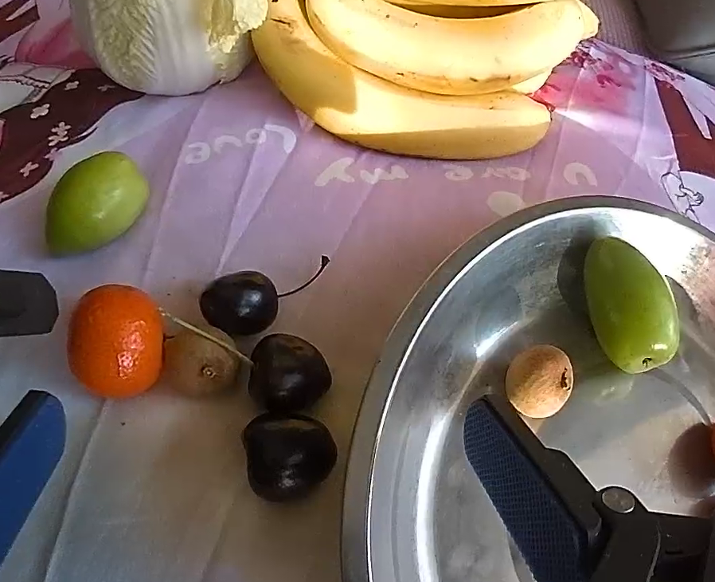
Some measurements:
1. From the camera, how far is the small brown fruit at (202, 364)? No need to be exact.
16 cm
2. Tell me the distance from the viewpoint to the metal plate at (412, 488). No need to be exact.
15 cm
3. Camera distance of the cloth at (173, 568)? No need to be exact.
13 cm
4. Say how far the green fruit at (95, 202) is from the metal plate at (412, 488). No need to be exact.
16 cm
